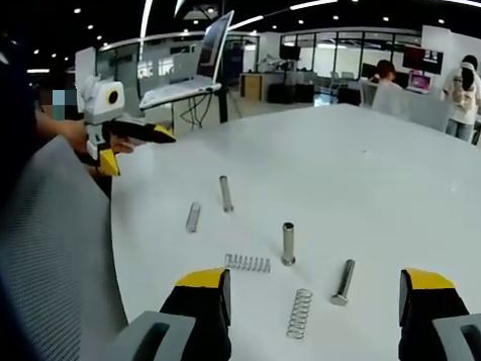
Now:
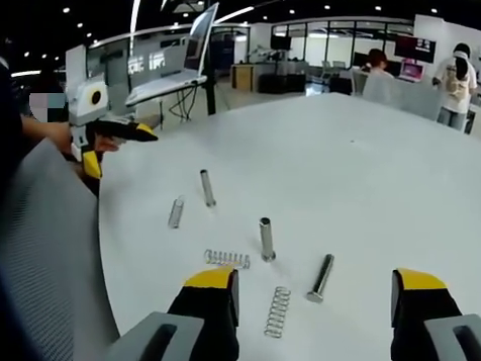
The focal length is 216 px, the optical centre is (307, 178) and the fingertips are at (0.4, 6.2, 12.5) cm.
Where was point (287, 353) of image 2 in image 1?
[306, 355]
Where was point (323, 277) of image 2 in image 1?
[347, 281]
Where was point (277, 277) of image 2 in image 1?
[298, 280]
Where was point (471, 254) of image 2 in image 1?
[479, 259]
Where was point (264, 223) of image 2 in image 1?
[287, 228]
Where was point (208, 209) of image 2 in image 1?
[226, 214]
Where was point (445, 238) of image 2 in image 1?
[454, 243]
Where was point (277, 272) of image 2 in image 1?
[298, 275]
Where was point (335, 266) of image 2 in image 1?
[355, 270]
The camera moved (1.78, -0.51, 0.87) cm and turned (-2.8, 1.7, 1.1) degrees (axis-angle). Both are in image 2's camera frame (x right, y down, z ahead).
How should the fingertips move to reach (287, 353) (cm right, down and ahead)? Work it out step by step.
Match in image 1: (306, 355)
Lens distortion: too large to triangulate
Estimated depth ≈ 14.1 cm
Right of the camera ≈ -1.8 cm
Down from the camera ≈ 15.2 cm
Offset = (right, down, depth) - fingertips = (-1.8, 15.2, 14.1) - (0.4, 6.2, 12.5) = (-2.2, 9.0, 1.6) cm
Would the fingertips close on that exact spot? no
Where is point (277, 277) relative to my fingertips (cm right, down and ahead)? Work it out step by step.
Match in image 1: (298, 280)
Lens distortion: too large to triangulate
Estimated depth ≈ 21.2 cm
Right of the camera ≈ -3.3 cm
Down from the camera ≈ 10.6 cm
Offset = (right, down, depth) - fingertips = (-3.3, 10.6, 21.2) - (0.4, 6.2, 12.5) = (-3.7, 4.4, 8.7) cm
Would the fingertips close on that exact spot? no
